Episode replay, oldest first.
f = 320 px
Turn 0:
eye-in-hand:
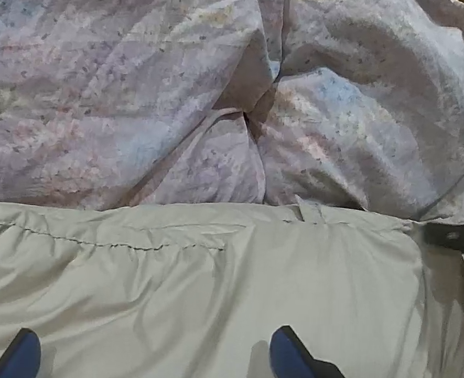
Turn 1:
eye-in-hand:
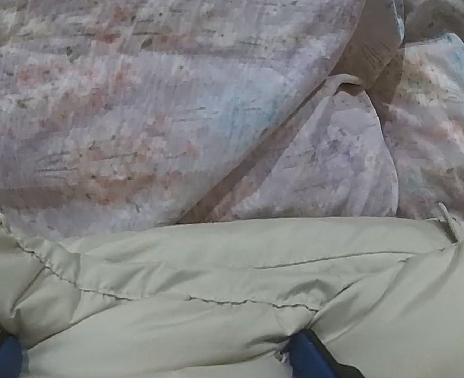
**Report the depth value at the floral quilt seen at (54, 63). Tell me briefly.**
Estimated at 11.4 centimetres.

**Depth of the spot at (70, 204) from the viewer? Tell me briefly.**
Estimated at 13.3 centimetres.

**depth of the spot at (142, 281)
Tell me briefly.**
I'd estimate 10.6 centimetres.

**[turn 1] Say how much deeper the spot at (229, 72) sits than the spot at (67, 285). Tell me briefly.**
4.0 centimetres more distance.

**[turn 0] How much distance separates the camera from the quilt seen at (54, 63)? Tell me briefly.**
18.9 centimetres or so.

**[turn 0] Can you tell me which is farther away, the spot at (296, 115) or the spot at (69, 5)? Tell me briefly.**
The spot at (296, 115).

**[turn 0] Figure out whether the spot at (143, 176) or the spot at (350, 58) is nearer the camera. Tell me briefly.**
Closer: the spot at (143, 176)

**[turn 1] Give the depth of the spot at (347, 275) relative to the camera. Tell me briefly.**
The depth is 12.2 centimetres.

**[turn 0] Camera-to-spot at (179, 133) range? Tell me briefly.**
Looks like 24.7 centimetres.

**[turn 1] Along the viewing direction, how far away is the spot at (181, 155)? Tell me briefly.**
The camera is 13.7 centimetres from the spot at (181, 155).

